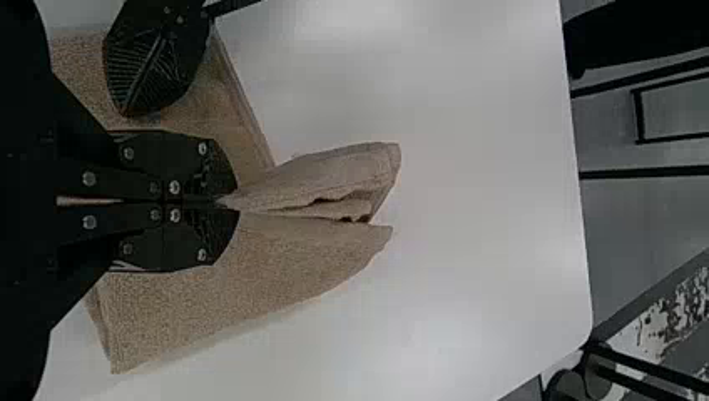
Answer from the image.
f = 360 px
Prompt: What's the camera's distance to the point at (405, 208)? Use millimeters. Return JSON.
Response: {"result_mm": 400}

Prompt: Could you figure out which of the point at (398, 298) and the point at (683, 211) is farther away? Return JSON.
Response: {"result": "point at (683, 211)"}

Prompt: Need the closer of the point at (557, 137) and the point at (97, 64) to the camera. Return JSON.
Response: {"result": "point at (97, 64)"}

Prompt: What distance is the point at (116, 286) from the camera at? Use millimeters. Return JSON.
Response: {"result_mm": 247}

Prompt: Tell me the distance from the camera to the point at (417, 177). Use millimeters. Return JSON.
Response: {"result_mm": 407}

